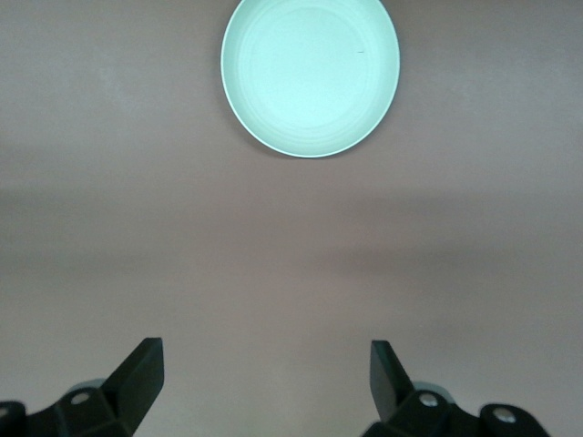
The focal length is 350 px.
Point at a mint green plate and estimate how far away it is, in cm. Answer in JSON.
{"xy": [311, 66], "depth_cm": 46.2}
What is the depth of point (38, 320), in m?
0.54
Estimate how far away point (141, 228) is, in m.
0.51
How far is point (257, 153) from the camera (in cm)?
49.2
